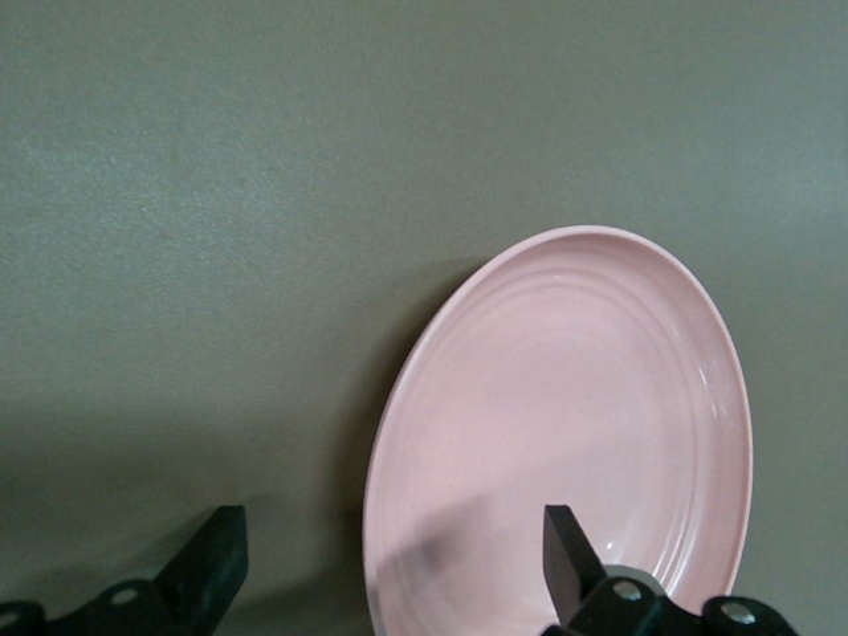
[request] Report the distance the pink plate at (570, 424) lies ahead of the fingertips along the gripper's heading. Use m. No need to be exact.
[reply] 0.05 m
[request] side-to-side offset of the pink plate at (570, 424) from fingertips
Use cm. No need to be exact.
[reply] 7 cm to the right
